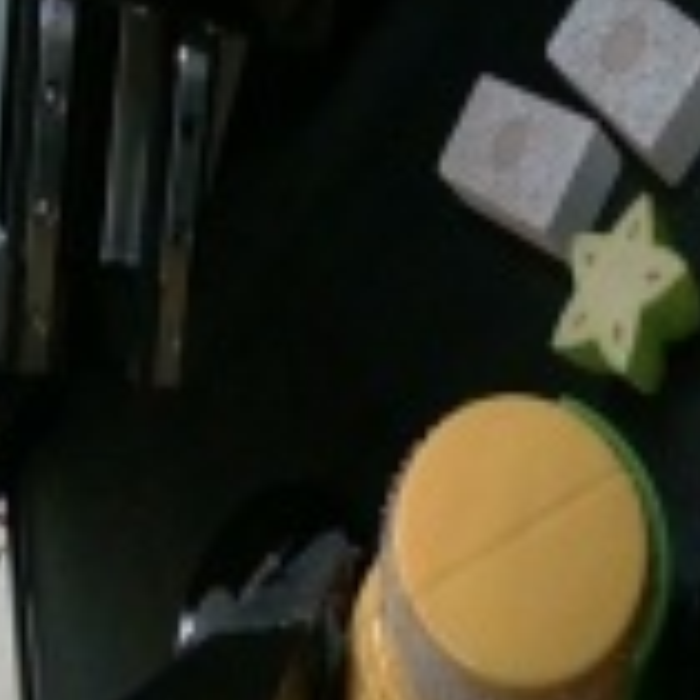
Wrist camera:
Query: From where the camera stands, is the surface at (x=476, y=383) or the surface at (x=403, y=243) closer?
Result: the surface at (x=476, y=383)
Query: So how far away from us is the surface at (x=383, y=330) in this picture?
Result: 0.475m
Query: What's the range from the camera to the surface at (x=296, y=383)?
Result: 0.511m
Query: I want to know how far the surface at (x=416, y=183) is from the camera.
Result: 0.493m
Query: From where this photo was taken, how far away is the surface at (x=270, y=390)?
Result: 0.526m
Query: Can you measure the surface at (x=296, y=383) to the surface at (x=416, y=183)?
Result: 0.092m
